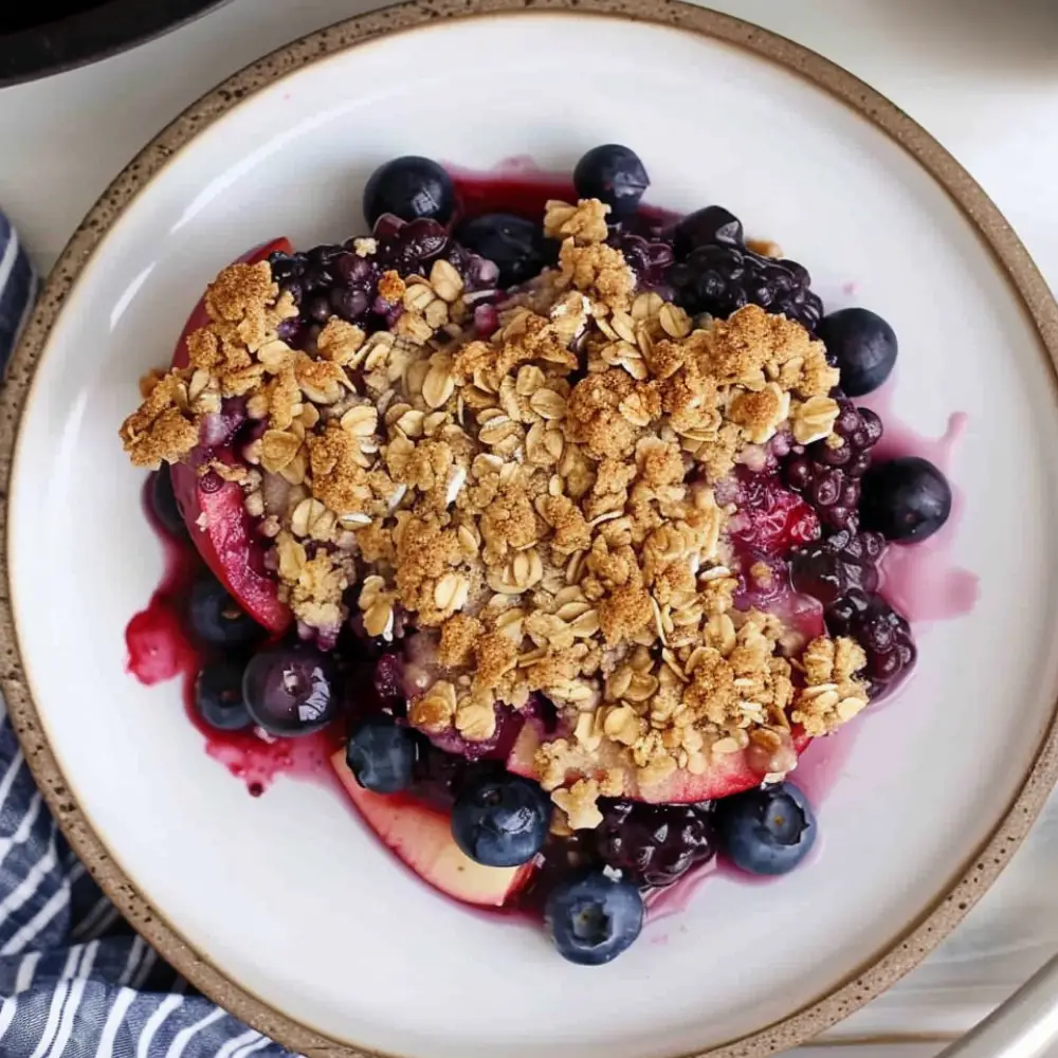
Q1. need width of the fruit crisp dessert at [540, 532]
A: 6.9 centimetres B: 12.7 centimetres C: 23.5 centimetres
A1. B

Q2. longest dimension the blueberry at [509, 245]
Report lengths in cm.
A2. 1.7 centimetres.

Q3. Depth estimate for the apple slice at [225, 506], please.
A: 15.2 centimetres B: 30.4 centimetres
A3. B

